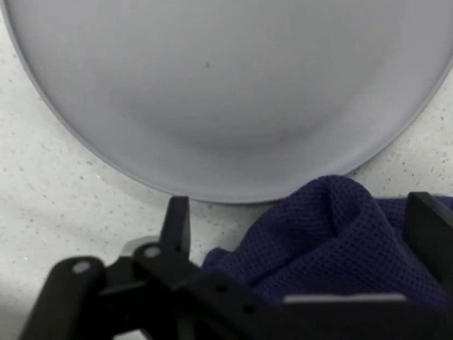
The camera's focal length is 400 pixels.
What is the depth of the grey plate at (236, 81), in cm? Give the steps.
Physical size ≈ 24.6 cm
Opposite edges: (37, 87), (437, 87)
Size in the image = 437 - 37 = 400 px
Depth = focal length · physical size / size in the image = 400 · 24.6 / 400 = 24.6 cm
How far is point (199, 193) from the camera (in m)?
0.284
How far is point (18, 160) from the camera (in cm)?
28.3
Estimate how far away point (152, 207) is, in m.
0.304
